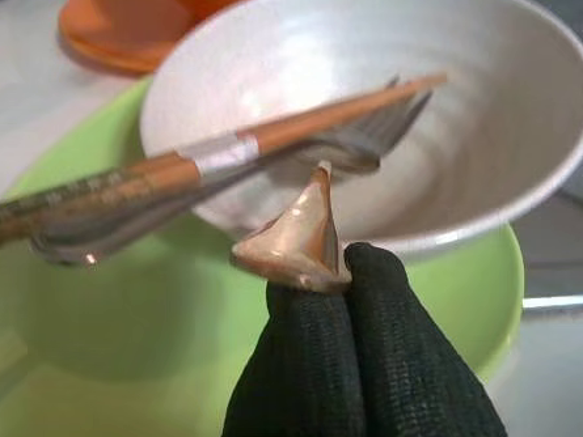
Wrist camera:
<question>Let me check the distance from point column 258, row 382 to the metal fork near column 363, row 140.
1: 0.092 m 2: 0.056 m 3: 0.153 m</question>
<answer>3</answer>
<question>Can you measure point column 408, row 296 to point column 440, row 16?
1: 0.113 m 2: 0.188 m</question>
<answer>2</answer>
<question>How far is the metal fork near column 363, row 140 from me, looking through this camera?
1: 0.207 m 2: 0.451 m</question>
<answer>1</answer>
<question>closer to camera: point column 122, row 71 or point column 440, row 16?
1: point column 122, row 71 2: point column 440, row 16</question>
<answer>2</answer>
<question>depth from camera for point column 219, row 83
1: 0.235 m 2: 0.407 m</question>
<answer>1</answer>
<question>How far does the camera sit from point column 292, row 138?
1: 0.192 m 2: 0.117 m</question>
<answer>1</answer>
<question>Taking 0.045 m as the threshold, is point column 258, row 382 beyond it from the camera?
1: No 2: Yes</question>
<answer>2</answer>
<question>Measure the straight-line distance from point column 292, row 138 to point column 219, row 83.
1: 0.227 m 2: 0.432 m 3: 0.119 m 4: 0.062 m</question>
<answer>4</answer>
